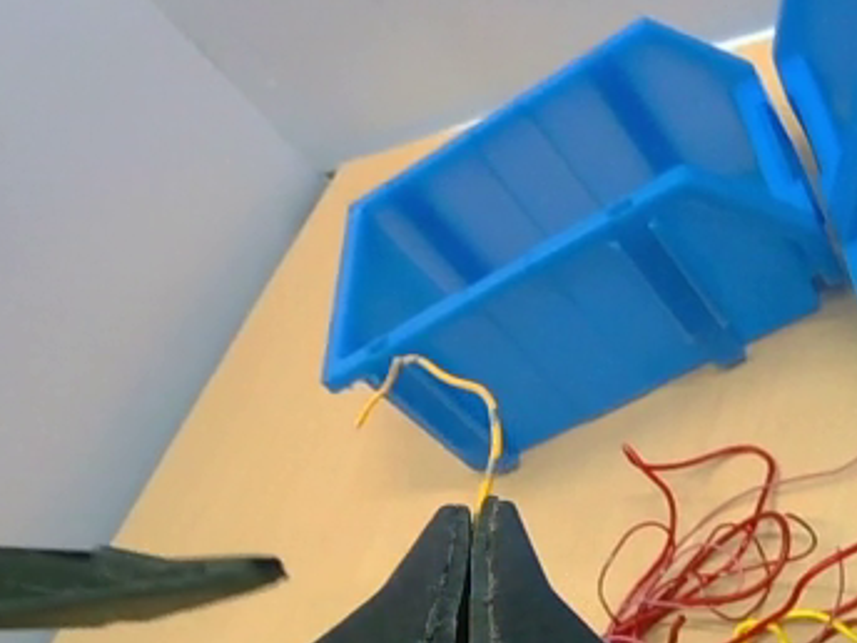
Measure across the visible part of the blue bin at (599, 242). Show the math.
True size ≈ 17.6 cm
Opposite edges: (477, 126), (645, 392)
Size in the image = √((645 - 477)² + (392 - 126)²) = 315 px
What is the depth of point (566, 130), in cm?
54.4
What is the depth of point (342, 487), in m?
0.624
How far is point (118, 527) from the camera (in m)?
0.828
